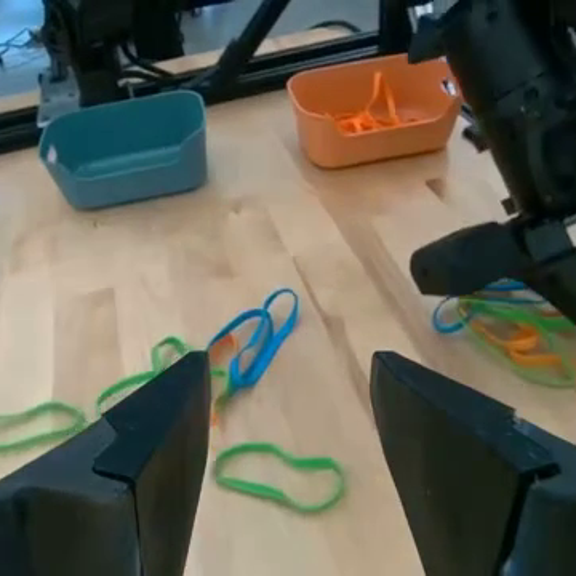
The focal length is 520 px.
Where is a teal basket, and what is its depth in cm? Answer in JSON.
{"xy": [124, 148], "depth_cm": 53.7}
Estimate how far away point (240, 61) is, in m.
0.60
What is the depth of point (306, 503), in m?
0.27
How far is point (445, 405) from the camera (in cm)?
7.9
